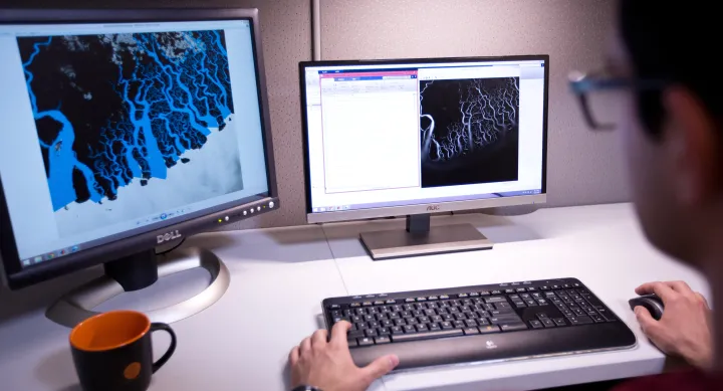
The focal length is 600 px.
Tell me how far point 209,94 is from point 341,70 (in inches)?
10.4

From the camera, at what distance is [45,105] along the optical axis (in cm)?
88

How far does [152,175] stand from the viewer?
1.02 meters

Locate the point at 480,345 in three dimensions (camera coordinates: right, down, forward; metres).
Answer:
(0.18, 0.22, 0.89)

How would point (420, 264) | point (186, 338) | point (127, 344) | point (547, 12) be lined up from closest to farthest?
point (127, 344), point (186, 338), point (420, 264), point (547, 12)

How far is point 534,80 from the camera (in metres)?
1.28

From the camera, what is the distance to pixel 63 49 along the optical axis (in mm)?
899

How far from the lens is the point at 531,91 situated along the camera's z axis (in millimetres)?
1285

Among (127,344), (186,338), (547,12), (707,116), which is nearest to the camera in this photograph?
(707,116)

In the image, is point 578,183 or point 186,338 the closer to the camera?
point 186,338

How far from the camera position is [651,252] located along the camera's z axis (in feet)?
4.18

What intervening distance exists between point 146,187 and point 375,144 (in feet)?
1.50

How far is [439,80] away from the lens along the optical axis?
123cm

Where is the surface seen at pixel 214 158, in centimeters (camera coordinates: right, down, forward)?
(-27, -7, 110)

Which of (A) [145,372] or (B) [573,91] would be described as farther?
(A) [145,372]

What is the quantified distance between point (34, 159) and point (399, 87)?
671 mm

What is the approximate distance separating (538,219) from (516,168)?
0.77 feet

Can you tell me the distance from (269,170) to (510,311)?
20.9 inches

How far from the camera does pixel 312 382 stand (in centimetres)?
82

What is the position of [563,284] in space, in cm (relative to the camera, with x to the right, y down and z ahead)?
(36, 16, 105)

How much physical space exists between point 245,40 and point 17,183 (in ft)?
1.52

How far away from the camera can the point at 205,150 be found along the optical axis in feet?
3.57
